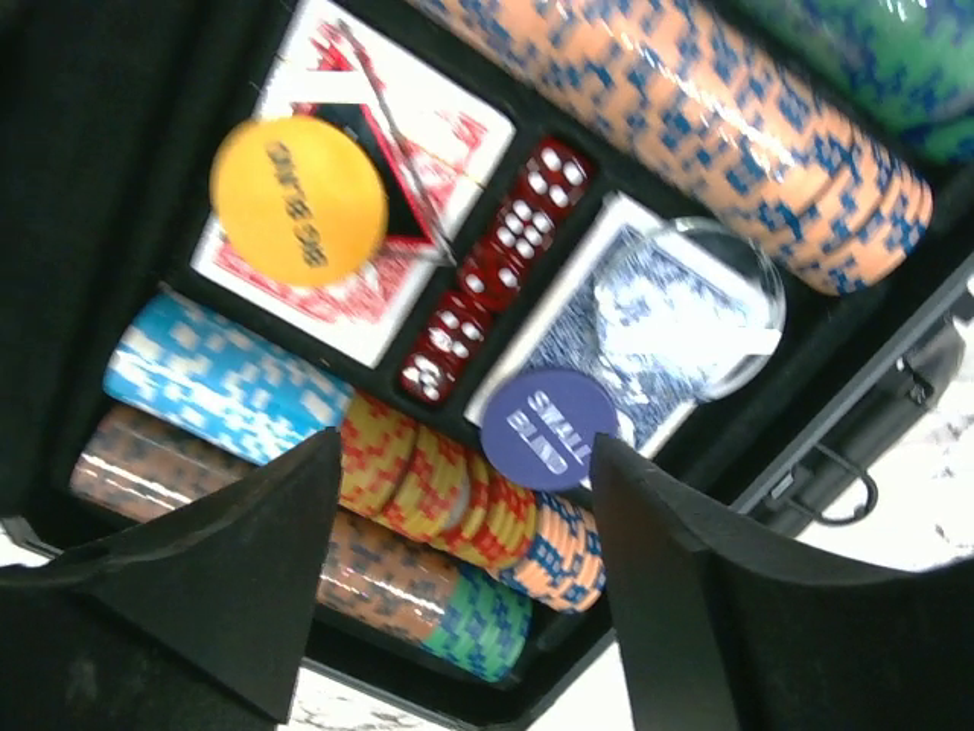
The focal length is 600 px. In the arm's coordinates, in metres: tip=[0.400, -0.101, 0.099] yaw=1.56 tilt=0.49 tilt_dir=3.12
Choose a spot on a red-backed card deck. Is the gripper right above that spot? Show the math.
Red-backed card deck: pixel (458, 137)
Spot straight below the gripper: (471, 362)
Offset right in the image ≈ -0.003 m
Offset up in the image ≈ 0.071 m
Image right, in the arm's axes = (cos(yaw), sin(yaw)) = (cos(1.56), sin(1.56)) = (0.011, 1.000)
Image up, in the arm's axes = (-sin(yaw), cos(yaw)) = (-1.000, 0.011)
Move = offset right × image right + offset up × image up = -0.003 × (0.011, 1.000) + 0.071 × (-1.000, 0.011) = (-0.071, -0.002) m
Goal = tip + move = (0.400, -0.101) + (-0.071, -0.002) = (0.329, -0.103) m
Length of the move = √((-0.071)² + (-0.002)²) = 0.071 m
Lined up (within 0.02 m)? 0.071 ≥ 0.02, so no
